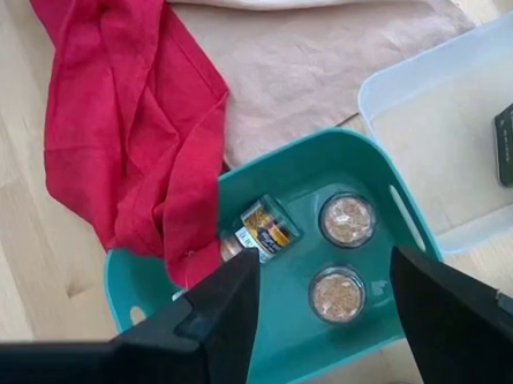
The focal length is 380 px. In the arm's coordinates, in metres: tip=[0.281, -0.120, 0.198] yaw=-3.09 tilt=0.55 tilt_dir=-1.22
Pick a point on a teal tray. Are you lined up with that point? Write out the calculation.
Teal tray: at (277, 354)
Spot straight below the gripper: (339, 267)
Offset right in the image: about -0.054 m
Offset up in the image: about -0.069 m
Image right, in the arm's axes = (cos(yaw), sin(yaw)) = (cos(-3.09), sin(-3.09)) = (-0.999, -0.052)
Image up, in the arm's axes = (-sin(yaw), cos(yaw)) = (0.052, -0.999)
Move = offset right * image right + offset up * image up = -0.054 * (-0.999, -0.052) + (-0.069) * (0.052, -0.999) = (0.050, 0.072) m
Target = tip + move = (0.281, -0.120) + (0.050, 0.072) = (0.331, -0.048) m
Distance to move = sqrt(0.050^2 + 0.072^2) = 0.088 m
Lined up (within 0.02 m)? 0.088 >= 0.02, so no
